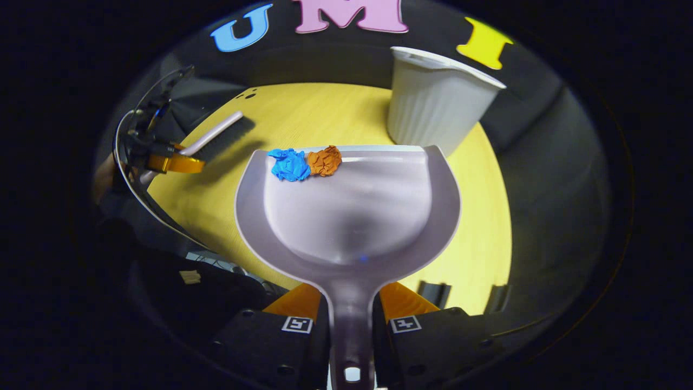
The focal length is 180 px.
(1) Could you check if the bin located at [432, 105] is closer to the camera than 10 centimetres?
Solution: no
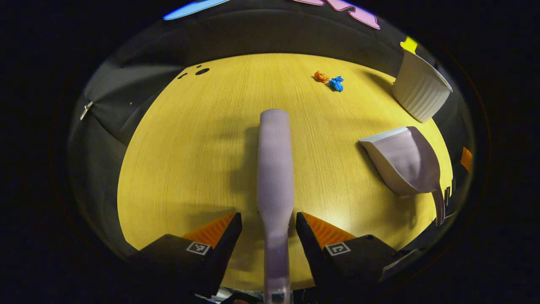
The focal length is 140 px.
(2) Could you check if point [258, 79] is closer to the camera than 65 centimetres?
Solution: yes
